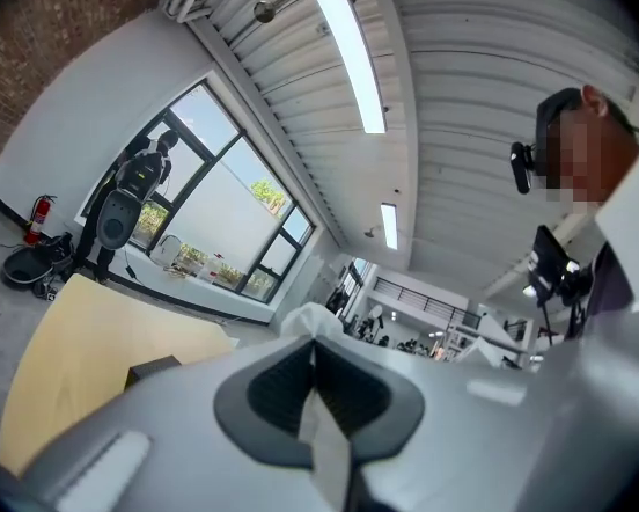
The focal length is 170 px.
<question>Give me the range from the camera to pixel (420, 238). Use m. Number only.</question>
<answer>2.884</answer>
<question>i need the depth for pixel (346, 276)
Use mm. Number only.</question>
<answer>5011</answer>
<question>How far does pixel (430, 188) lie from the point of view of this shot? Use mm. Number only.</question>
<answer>1896</answer>
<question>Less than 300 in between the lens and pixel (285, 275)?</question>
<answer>yes</answer>
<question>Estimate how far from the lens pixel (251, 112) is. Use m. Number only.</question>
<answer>1.803</answer>
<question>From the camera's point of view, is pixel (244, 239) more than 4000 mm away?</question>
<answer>no</answer>
